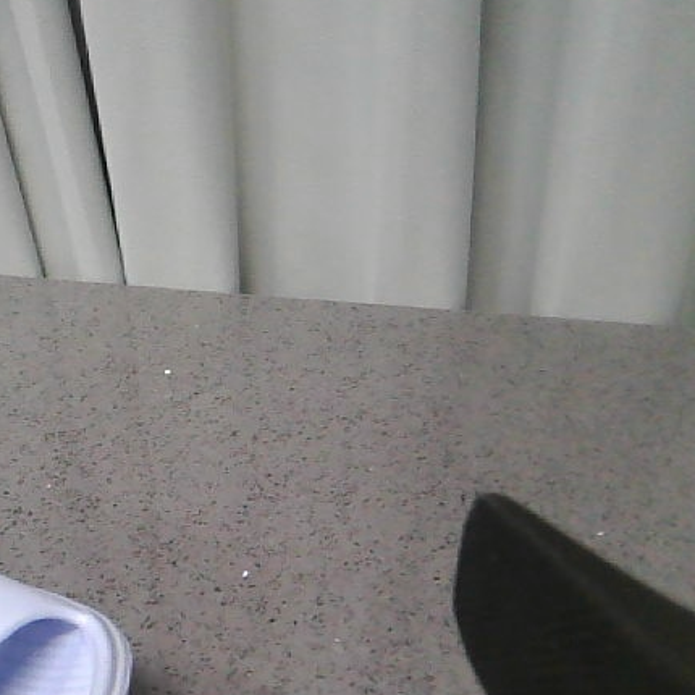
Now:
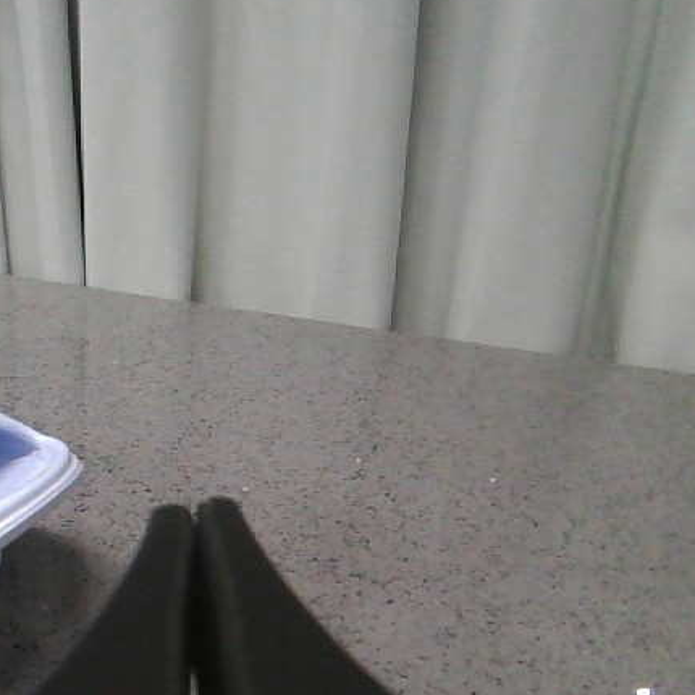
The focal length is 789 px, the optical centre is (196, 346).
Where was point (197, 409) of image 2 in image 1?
[261, 458]
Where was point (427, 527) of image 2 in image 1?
hidden
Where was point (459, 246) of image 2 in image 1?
[544, 213]
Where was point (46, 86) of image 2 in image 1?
[52, 78]
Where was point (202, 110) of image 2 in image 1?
[232, 85]
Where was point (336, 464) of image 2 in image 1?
[422, 527]
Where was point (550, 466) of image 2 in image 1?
[667, 506]
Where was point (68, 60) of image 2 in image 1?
[73, 45]
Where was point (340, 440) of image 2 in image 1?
[423, 489]
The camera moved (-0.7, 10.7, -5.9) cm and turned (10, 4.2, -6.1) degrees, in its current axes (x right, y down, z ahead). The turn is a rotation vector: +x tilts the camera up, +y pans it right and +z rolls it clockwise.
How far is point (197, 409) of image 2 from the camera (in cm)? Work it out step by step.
Same point in image 1: (261, 458)
Lens distortion: small
With the camera's turn undone = (261, 458) rotated by (-10, -4.2, 6.1) degrees = (184, 606)
Disparity in y = 606 - 409 = 197 px
Pixels from centre = 606 - 346 = 260 px
Depth = (focal length × move down - pixels from centre × move ahead) / disparity = (789 × 10.7 - 260 × (-5.9)) / 197 = (8442.3 - (-1534)) / 197 = 9976.3 / 197 = 50.6 cm
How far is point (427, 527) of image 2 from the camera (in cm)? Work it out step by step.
Same point in image 1: hidden, so can't triangulate
Depth ≈ 40.2 cm
